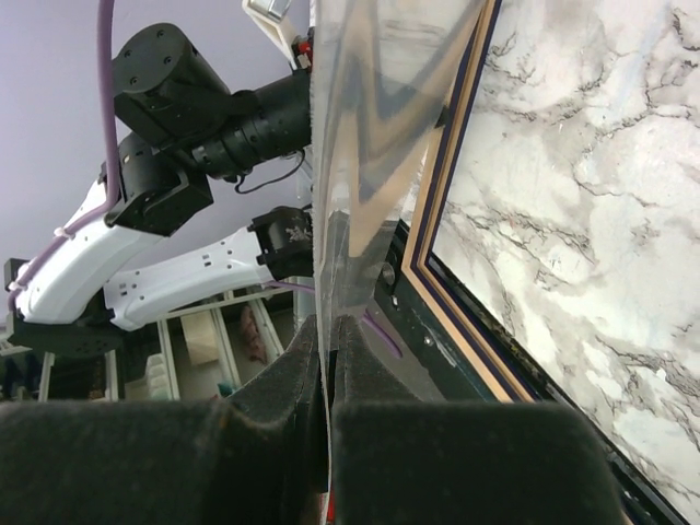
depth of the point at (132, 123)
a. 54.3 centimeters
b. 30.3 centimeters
b
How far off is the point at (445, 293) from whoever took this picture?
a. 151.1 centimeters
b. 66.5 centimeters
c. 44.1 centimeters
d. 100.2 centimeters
c
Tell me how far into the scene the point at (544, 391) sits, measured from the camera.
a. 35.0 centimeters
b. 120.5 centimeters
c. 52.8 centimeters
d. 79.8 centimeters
a
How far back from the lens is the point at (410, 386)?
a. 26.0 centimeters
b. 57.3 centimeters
b
